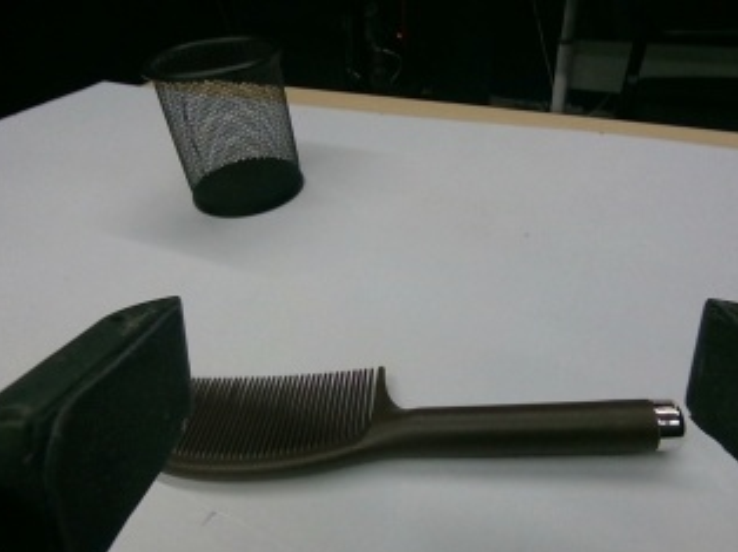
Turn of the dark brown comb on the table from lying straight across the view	4°
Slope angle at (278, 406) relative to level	7°
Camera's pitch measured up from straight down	52°
